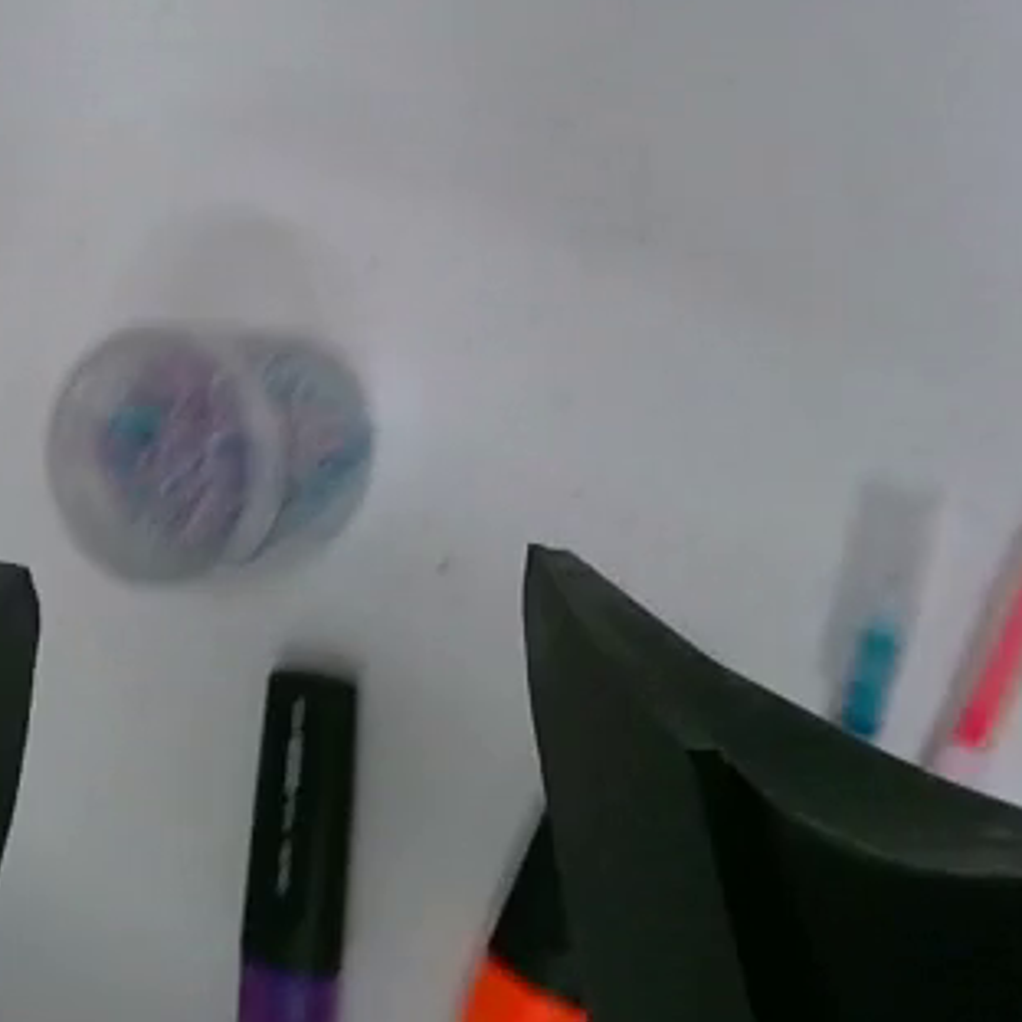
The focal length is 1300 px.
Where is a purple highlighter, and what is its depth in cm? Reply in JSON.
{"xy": [299, 922], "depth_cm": 31.5}
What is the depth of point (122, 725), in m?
0.355
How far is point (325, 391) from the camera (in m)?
0.319
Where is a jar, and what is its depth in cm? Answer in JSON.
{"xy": [211, 450], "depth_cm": 28.2}
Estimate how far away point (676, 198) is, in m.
0.276
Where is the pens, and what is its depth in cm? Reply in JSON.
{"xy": [876, 604], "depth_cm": 26.2}
